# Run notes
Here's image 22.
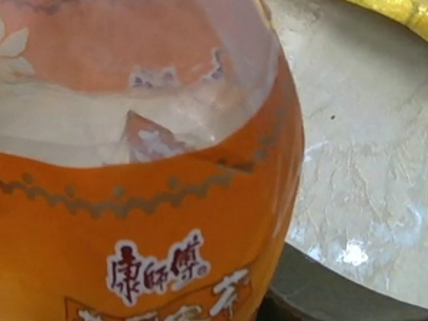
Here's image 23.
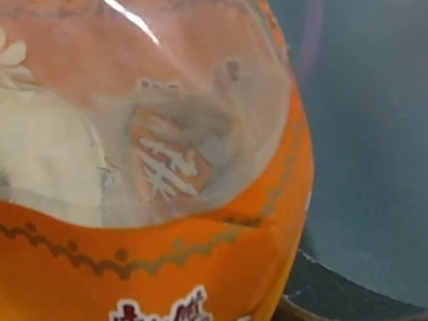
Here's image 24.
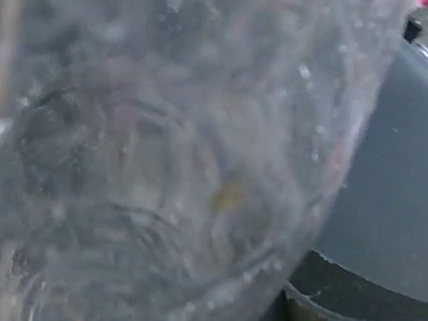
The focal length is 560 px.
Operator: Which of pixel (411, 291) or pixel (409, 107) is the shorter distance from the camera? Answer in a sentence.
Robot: Comparing how far pixel (411, 291) and pixel (409, 107) are from the camera, the nearer is pixel (411, 291).
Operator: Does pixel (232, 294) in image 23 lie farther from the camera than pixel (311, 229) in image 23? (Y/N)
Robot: N
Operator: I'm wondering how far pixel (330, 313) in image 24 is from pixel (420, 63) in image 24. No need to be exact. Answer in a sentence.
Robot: A straight line from pixel (420, 63) in image 24 to pixel (330, 313) in image 24 would be 27 inches long.
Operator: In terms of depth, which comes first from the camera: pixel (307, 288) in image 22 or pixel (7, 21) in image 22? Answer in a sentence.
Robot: Looking at pixel (307, 288) in image 22 and pixel (7, 21) in image 22, the camera sits closer to pixel (7, 21) in image 22.
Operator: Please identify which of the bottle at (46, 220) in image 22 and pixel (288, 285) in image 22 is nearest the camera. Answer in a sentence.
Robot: Comparing the bottle at (46, 220) in image 22 with pixel (288, 285) in image 22, the nearer to the camera is the bottle at (46, 220) in image 22.
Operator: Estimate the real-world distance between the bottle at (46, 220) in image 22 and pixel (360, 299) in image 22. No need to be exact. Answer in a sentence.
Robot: Measured point to point, the bottle at (46, 220) in image 22 and pixel (360, 299) in image 22 are 2 inches apart.
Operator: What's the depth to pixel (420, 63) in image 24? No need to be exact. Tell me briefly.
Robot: Pixel (420, 63) in image 24 is at a depth of 27 inches.
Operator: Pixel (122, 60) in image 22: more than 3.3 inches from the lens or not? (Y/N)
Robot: N
